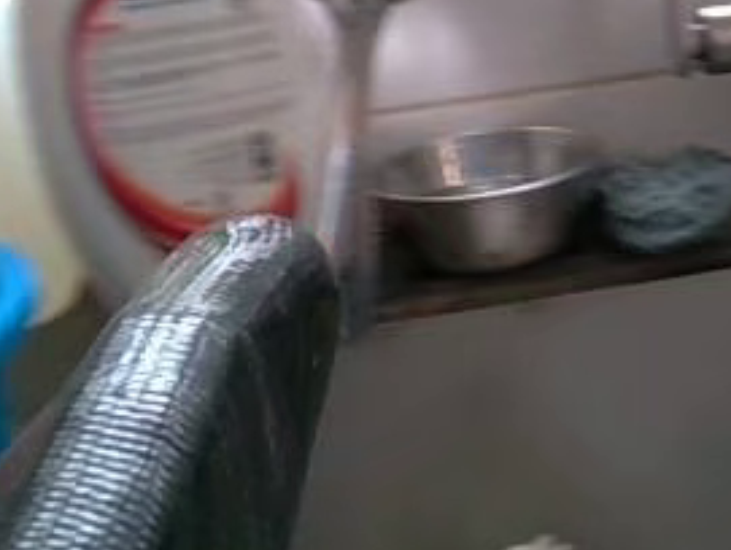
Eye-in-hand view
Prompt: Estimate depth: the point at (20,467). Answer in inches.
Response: Looks like 2.6 in.

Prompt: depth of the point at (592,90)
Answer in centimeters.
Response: The depth is 39.6 cm.

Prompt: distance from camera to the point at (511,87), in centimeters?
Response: Looks like 39.8 cm.

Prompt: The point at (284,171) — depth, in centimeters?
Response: About 35.4 cm.

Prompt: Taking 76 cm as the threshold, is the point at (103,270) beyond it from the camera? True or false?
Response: False.

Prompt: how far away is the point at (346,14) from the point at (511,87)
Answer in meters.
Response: approx 0.073 m

